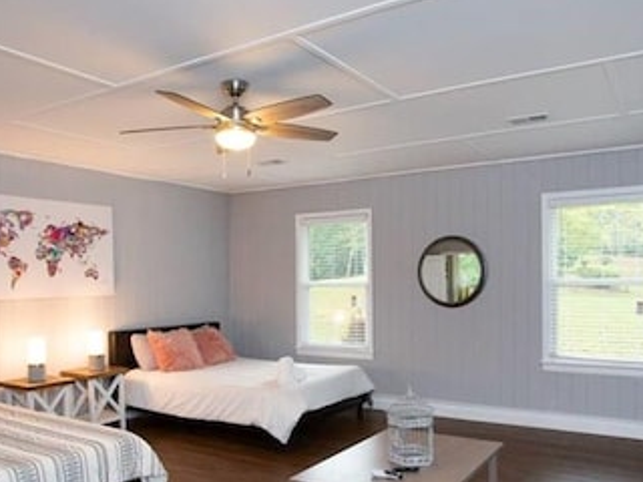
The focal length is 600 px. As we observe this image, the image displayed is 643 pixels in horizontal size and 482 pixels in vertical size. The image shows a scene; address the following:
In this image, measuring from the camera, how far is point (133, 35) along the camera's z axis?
9.19ft

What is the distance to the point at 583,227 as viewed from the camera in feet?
18.5

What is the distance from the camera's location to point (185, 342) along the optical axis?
20.2ft

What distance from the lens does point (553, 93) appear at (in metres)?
3.81

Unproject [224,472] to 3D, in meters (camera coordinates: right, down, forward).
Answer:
(-0.74, 1.76, 4.37)

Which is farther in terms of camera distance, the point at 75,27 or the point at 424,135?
the point at 424,135

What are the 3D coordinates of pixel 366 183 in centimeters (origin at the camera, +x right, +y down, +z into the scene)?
(49, -62, 673)

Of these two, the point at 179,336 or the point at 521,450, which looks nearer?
the point at 521,450

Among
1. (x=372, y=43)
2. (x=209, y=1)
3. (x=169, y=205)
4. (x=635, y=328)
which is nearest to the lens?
(x=209, y=1)

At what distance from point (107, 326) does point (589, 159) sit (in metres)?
4.88

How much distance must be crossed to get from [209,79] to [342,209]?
3655 millimetres

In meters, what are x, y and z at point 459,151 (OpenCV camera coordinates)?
(1.23, -0.79, 5.48)

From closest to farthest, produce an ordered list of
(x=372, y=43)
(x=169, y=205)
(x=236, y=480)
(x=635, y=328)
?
(x=372, y=43) → (x=236, y=480) → (x=635, y=328) → (x=169, y=205)

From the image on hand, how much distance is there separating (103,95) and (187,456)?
2.89 metres

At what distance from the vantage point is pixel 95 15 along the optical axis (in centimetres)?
260

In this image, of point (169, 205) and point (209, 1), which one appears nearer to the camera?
point (209, 1)

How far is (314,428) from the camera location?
5654 mm

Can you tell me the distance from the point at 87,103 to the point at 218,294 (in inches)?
154

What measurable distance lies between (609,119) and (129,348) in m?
4.76

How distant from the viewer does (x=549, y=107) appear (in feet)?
13.6

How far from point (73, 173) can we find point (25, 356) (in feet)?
5.81

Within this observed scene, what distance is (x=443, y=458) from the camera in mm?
3285

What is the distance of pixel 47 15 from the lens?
2.60 metres
